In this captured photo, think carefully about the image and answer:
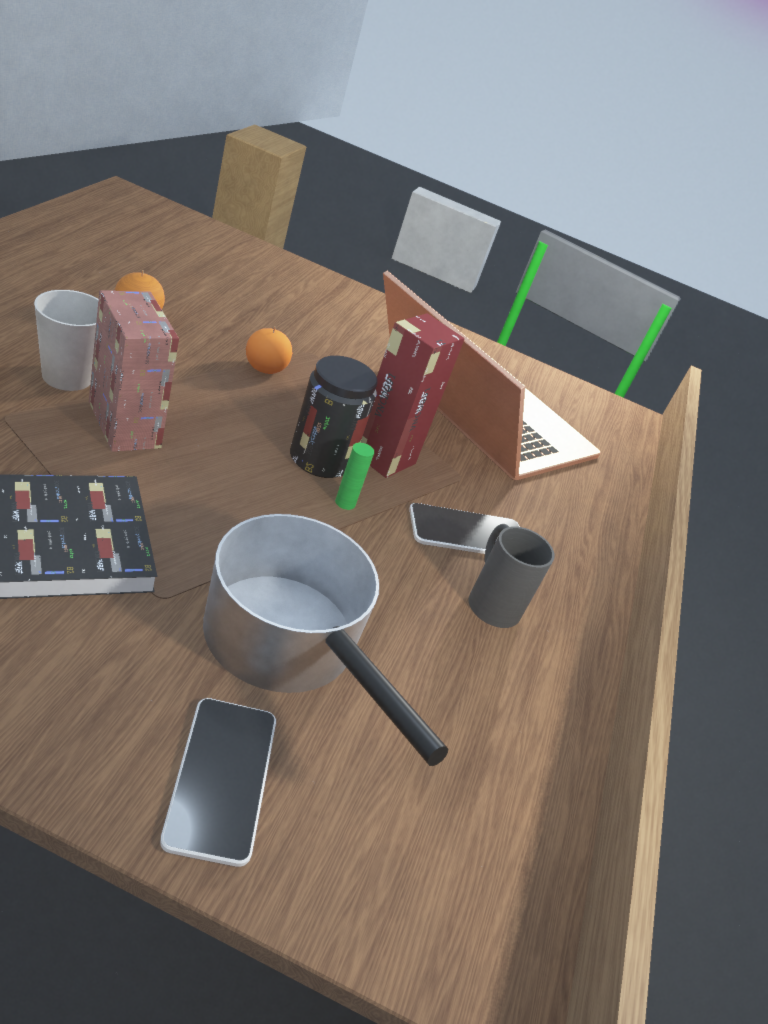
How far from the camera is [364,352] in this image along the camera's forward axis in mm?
1482

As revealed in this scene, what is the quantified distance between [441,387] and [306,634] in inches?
18.64

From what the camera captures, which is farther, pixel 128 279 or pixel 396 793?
pixel 128 279

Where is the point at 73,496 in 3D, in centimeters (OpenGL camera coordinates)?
(-34.7, 1.7, -97.3)

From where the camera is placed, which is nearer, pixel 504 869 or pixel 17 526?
pixel 504 869

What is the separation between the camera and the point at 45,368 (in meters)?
1.145

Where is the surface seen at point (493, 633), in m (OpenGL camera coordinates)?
(0.131, -0.145, -1.041)

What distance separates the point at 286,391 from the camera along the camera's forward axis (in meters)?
1.313

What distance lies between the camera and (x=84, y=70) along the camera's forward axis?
3851mm

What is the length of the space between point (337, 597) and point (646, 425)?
83.4 cm

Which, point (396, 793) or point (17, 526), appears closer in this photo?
point (396, 793)

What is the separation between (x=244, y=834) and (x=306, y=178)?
444.2 centimetres

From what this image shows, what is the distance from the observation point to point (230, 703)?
845mm

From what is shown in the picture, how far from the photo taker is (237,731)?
32.38 inches

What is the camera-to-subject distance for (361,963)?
27.54 inches

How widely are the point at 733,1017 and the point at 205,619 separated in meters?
1.490

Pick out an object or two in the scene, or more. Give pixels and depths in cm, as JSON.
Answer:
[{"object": "cup", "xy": [64, 339], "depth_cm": 110.2}, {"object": "cylinder", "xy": [354, 476], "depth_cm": 110.3}]

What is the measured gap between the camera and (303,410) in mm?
1136
